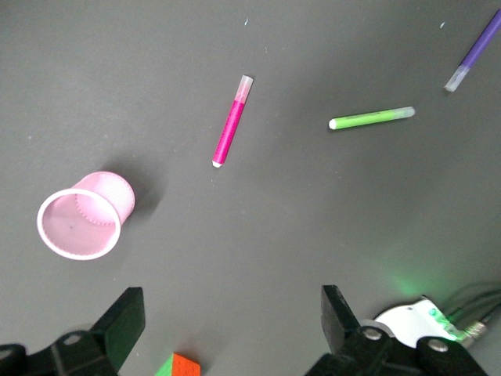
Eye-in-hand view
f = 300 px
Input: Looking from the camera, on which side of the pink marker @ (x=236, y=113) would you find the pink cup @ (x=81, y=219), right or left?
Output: left
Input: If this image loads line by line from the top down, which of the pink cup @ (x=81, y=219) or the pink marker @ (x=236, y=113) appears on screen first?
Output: the pink marker
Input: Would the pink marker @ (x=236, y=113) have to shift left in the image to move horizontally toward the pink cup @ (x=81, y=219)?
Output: yes
